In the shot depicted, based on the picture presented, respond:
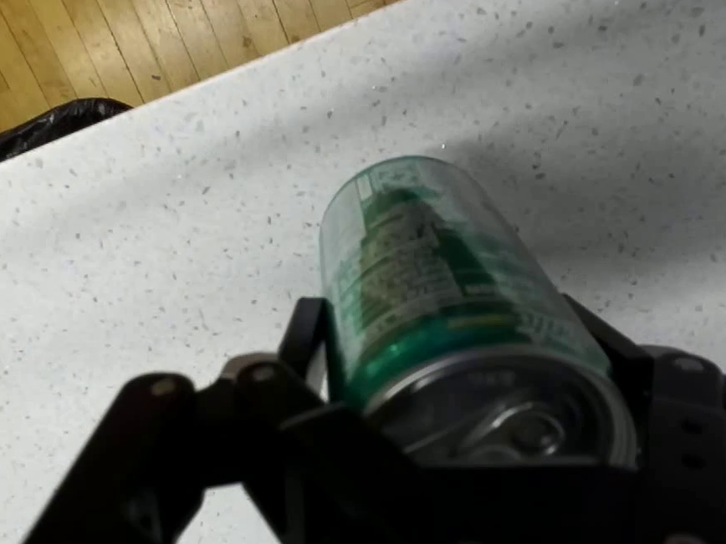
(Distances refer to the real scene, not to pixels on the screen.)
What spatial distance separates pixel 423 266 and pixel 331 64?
0.120 m

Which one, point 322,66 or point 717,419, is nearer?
point 717,419

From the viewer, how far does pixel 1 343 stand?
0.285 m

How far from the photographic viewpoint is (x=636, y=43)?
22.0 cm

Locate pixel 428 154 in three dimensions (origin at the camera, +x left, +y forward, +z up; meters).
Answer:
(-0.025, 0.238, 0.046)

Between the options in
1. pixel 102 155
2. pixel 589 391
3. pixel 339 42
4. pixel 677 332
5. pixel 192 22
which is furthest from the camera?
pixel 192 22

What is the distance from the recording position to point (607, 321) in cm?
26.4

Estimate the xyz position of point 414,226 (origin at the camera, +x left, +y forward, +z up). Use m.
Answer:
(-0.012, 0.152, 0.011)

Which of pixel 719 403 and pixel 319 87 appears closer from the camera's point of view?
pixel 719 403

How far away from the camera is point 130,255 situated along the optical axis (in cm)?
26.2

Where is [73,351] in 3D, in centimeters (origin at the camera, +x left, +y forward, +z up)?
(13.9, 28.4, -3.8)

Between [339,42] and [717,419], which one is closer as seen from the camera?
[717,419]

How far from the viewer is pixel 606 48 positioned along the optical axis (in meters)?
0.221

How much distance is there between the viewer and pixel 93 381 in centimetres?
29.1

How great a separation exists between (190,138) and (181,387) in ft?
0.499

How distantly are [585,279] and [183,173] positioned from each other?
0.170 m

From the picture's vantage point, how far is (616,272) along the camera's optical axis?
25.5 cm

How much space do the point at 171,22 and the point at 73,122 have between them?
1.656ft

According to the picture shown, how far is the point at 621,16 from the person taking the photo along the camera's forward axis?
0.217m

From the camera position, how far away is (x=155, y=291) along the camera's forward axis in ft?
0.882

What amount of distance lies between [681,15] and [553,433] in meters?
0.167

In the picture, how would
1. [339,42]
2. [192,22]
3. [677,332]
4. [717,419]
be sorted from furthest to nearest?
1. [192,22]
2. [677,332]
3. [339,42]
4. [717,419]

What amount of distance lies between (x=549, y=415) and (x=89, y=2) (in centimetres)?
117.2
